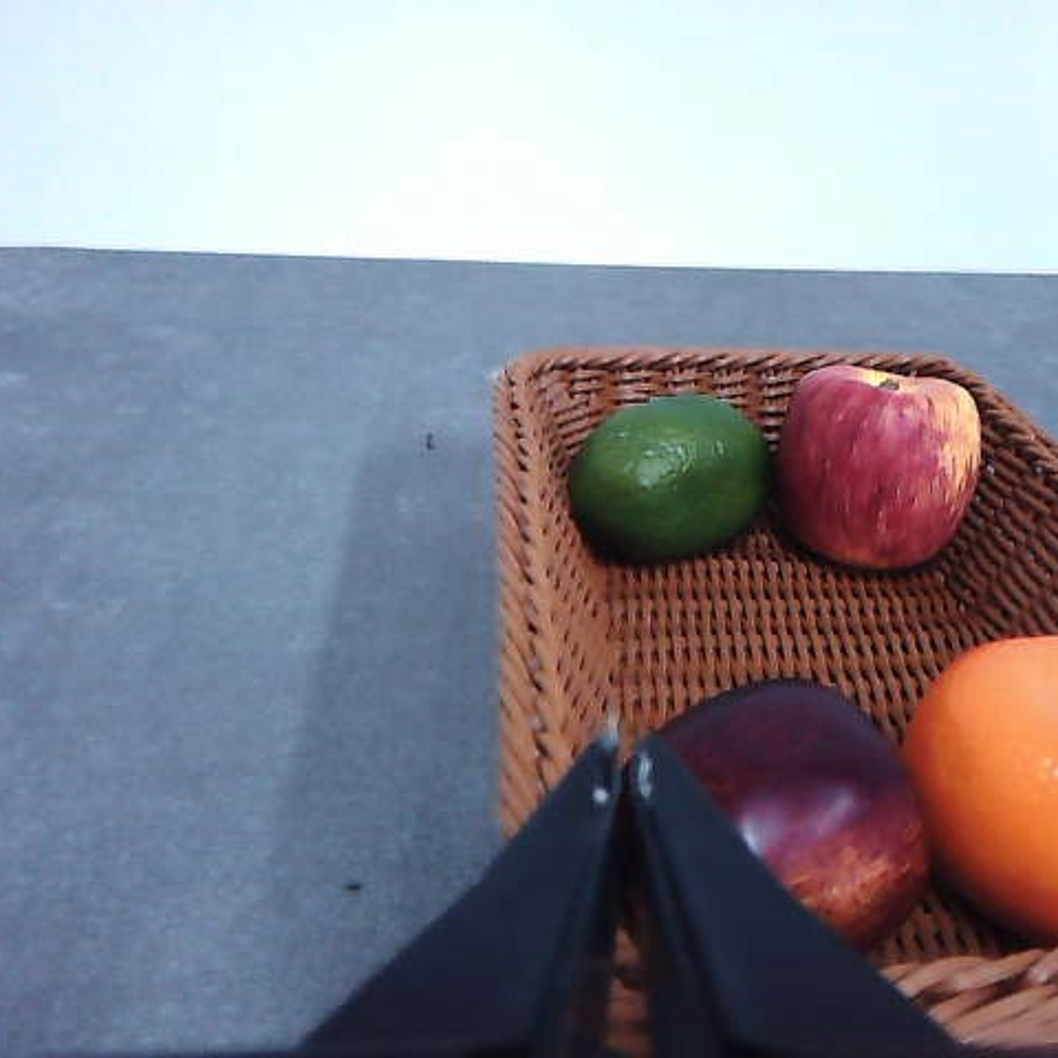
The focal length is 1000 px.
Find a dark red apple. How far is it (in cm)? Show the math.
Position in the image: (878, 446)
Opposite edges: (779, 455), (976, 482)
Span in pixels = √((976 − 779)² + (482 − 455)²) = 199 px
Actual span ≈ 6.8 cm
Depth = focal length × actual span / span in pixels = 1000 × 6.8 / 199 = 34.2 cm
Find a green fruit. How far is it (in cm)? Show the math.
Position in the image: (666, 483)
Opposite edges: (569, 492), (767, 463)
Span in pixels = √((767 − 569)² + (492 − 463)²) = 200 px
Actual span ≈ 7.2 cm
Depth = focal length × actual span / span in pixels = 1000 × 7.2 / 200 = 36.0 cm
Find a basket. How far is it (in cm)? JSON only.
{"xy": [902, 633], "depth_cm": 34.1}
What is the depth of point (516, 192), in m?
0.69
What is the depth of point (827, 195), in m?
0.71
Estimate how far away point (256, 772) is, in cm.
28.6
